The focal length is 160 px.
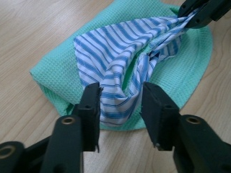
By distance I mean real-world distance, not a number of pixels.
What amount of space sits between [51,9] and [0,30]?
0.079 meters

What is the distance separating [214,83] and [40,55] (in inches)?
7.62

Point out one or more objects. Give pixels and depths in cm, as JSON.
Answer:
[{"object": "green cloth", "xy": [61, 72], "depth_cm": 14.5}]

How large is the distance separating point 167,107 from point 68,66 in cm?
10.3

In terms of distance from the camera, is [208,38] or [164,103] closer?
[164,103]

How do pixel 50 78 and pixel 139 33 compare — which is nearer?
pixel 50 78

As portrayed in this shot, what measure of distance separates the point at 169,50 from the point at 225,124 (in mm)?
85

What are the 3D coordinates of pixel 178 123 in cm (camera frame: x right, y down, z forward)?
(2.8, 1.7, 7.2)

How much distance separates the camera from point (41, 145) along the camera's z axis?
0.210ft

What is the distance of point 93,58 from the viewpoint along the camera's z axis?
151mm

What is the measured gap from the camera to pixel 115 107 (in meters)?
0.115

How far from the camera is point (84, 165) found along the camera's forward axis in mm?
129

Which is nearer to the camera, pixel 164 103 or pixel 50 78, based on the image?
pixel 164 103

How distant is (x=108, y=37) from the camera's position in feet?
0.538

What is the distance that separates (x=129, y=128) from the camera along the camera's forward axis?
13.8cm

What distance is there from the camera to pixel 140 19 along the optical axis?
0.174 m

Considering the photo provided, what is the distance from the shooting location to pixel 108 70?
141mm

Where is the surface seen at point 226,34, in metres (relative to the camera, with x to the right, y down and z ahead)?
(0.125, -0.058, 0.183)
